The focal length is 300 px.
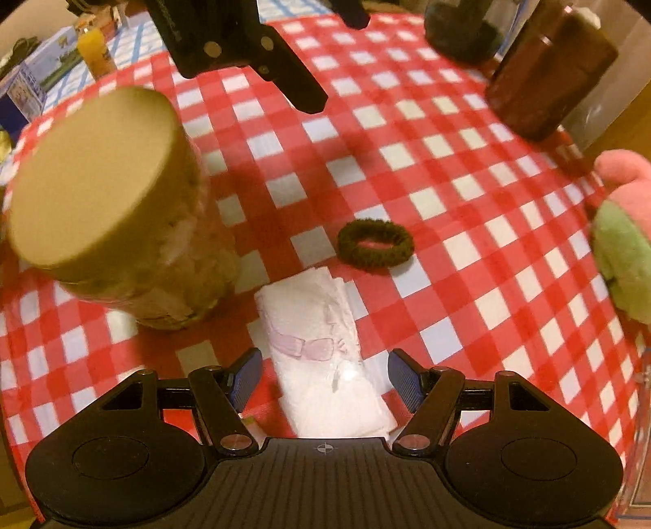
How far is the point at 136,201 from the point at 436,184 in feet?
0.789

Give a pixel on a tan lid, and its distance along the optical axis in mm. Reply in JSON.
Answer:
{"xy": [118, 204], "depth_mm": 77}

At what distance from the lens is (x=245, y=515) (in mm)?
37

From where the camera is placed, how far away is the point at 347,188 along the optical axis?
240 mm

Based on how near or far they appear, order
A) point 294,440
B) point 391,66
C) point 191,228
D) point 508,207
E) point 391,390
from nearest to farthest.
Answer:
point 294,440 < point 191,228 < point 391,390 < point 508,207 < point 391,66

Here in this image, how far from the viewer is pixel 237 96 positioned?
26.1cm

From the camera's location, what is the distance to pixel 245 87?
26.7 cm

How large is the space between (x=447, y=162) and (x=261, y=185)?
17.7cm

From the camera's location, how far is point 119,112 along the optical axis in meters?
0.084

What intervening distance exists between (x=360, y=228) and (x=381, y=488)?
19.4 centimetres

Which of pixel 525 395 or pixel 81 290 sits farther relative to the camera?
pixel 81 290

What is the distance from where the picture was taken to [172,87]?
0.854 feet

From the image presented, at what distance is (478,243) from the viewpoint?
233mm

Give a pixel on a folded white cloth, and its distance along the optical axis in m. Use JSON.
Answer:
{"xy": [326, 362], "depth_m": 0.170}

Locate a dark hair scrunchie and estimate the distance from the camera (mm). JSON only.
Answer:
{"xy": [375, 243], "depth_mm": 224}

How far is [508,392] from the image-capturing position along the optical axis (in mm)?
71

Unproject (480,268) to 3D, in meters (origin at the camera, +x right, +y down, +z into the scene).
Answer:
(0.127, -0.010, 0.225)

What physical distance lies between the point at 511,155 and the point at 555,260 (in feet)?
0.428

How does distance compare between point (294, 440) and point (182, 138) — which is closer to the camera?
point (294, 440)

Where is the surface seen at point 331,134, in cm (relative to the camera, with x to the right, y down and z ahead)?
(0.7, -13.4, 25.6)
